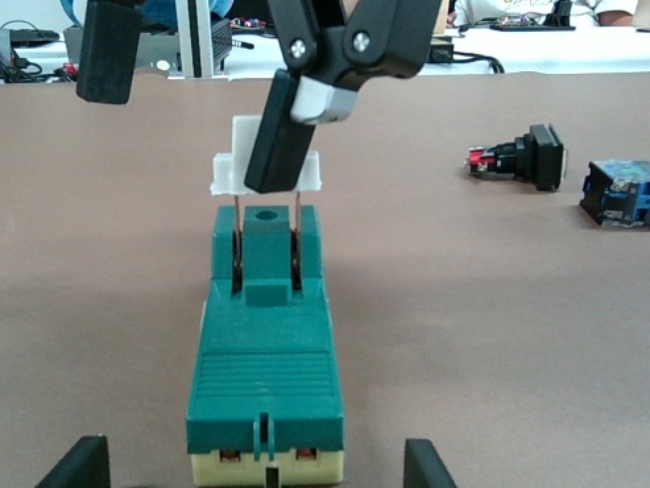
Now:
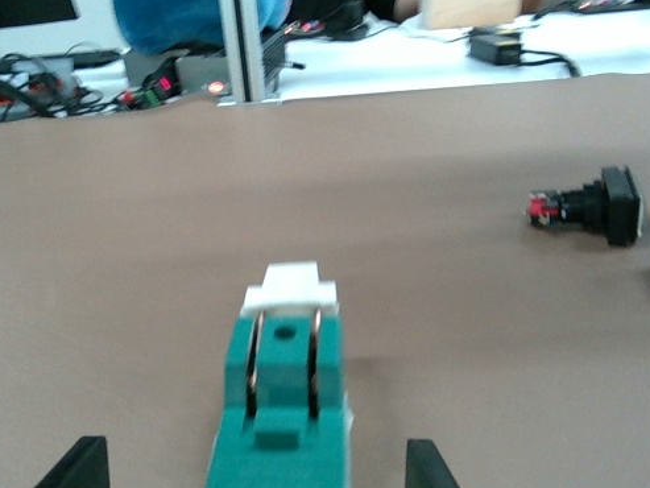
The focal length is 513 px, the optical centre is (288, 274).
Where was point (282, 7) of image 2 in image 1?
out of view
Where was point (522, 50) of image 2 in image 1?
[453, 51]
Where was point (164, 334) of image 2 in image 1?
[134, 252]
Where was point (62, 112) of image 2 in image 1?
[1, 80]
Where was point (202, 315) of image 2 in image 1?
[171, 238]
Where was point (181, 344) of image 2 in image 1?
[152, 259]
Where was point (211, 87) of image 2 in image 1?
[159, 65]
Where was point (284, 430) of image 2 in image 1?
[274, 285]
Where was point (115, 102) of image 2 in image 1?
[57, 74]
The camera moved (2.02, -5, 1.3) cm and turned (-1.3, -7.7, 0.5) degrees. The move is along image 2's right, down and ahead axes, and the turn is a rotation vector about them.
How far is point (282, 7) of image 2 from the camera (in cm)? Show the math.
In image 1: out of view, so can't triangulate
Depth: about 85.6 cm
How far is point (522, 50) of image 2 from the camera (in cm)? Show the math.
In image 1: (453, 51)
Lens distortion: small
Without the rotation = (453, 51) rotated by (1.3, 7.7, -0.5) degrees = (533, 22)
Parallax in y = 22 - 50 = -28 px
Pixels from centre = 22 - 274 = -252 px
Depth = (focal length * move down - pixels from centre * move ahead) / parallax = (513 * (-5) - (-252) * 1.3) / (-28) = (-2565 - (-327.6)) / (-28) = -2237.4 / (-28) = 79.9 cm
